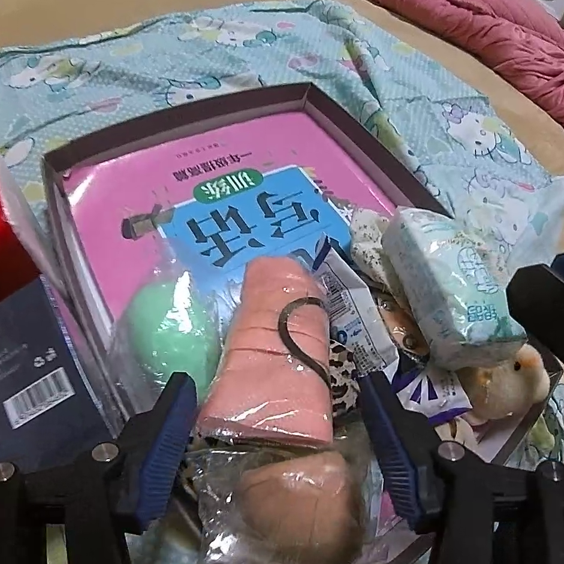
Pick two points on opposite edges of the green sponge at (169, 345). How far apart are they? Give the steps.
Actual size ≈ 3.7 cm
Endpoints: (139, 363), (214, 320)
Apparent size = √((214 − 139)² + (363 − 320)²) = 86 px
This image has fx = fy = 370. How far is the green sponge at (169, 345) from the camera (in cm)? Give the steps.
Distance from the camera = focal length × actual size ÷ apparent size = 370 × 3.7 ÷ 86 = 15.9 cm
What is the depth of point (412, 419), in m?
0.089
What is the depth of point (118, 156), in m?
0.231
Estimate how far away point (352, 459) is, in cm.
11.6
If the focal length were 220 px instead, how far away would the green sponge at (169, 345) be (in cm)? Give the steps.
Distance from the camera = focal length × actual size ÷ apparent size = 220 × 3.7 ÷ 86 = 9.5 cm
